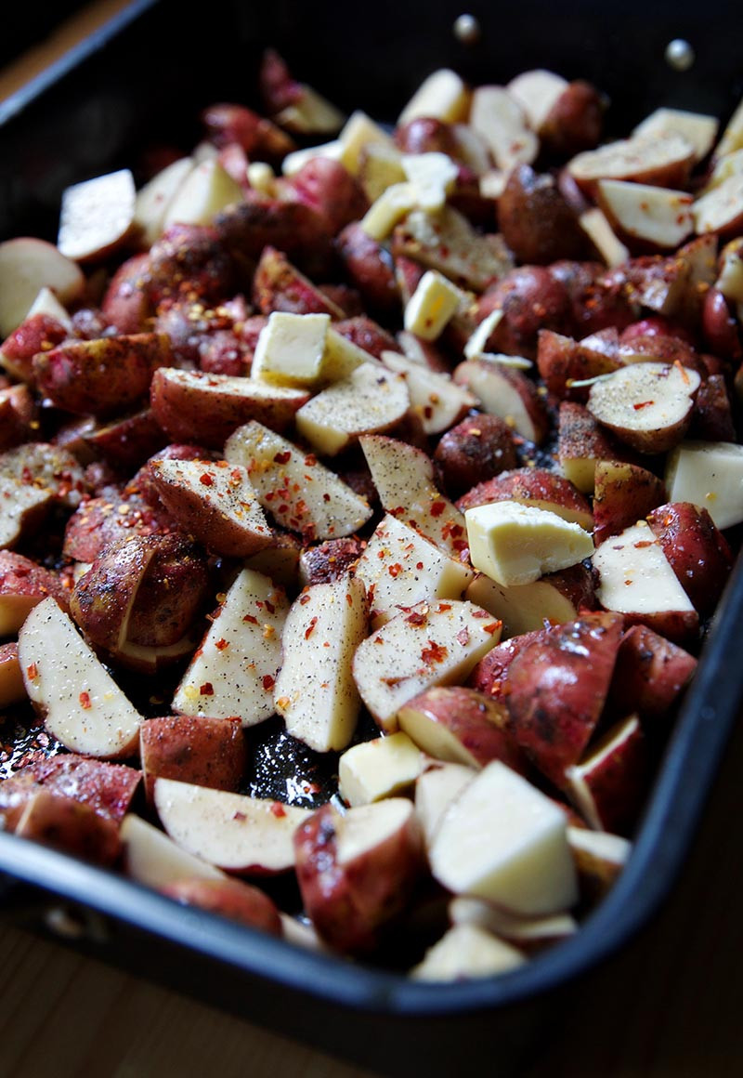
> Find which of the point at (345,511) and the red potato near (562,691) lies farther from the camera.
the point at (345,511)
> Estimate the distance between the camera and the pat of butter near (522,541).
37.2 cm
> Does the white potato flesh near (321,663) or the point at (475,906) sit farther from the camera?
the white potato flesh near (321,663)
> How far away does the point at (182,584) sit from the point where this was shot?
39.1 cm
